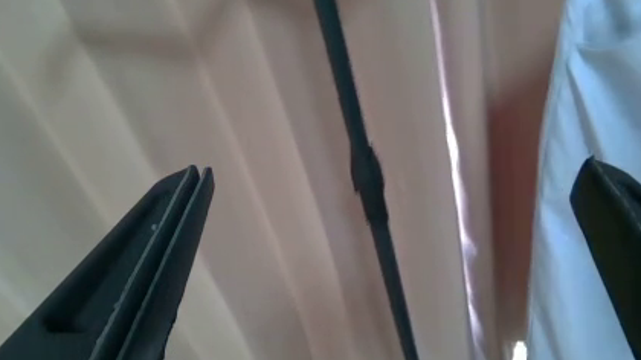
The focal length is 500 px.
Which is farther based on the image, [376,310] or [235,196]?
[376,310]

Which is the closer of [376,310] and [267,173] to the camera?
[267,173]

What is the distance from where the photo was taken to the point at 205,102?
656mm

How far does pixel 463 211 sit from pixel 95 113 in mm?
531

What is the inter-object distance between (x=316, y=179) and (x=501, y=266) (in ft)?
1.375

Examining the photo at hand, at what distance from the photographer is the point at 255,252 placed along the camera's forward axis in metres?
0.789

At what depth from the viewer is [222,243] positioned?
73.1 cm

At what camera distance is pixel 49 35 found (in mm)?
532

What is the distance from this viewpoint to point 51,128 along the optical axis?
61.6 cm

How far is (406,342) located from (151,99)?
0.449 metres

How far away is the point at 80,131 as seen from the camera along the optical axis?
608mm

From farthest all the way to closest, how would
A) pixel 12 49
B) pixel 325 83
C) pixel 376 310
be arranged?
pixel 376 310 → pixel 325 83 → pixel 12 49

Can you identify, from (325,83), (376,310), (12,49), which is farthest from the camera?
(376,310)

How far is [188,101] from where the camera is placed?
63.5 centimetres

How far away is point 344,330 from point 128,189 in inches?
17.83

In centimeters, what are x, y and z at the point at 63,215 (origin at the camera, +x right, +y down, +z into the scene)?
(-33.8, 4.8, 67.9)

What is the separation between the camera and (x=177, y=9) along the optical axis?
0.595 meters

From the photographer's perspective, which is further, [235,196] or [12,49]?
[235,196]

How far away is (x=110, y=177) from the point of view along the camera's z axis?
2.127 ft

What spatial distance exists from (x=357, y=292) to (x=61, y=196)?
18.61 inches

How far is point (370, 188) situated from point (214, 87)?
0.868 feet

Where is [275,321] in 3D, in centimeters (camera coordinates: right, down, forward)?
(-7.8, 24.5, 86.7)

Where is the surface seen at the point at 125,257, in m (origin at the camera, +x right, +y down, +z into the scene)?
(-0.047, 0.019, 0.123)
